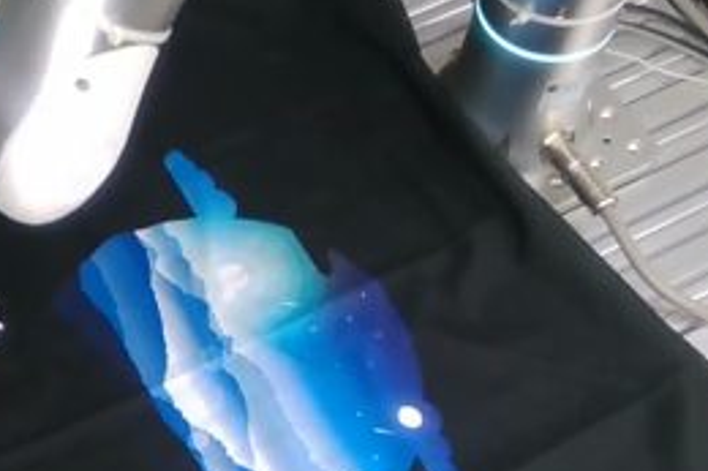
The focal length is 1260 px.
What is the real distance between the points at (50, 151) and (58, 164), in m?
0.011
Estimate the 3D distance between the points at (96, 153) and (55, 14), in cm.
8.3
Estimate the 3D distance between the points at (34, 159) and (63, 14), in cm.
7.7
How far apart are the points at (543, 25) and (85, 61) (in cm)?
53.3
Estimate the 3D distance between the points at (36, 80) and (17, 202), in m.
0.069
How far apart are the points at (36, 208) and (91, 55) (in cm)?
9.2
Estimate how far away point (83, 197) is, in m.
0.724
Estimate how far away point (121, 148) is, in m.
0.724
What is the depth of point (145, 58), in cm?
68.1
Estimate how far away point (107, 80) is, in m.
0.667
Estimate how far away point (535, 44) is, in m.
1.071
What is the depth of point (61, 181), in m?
0.689
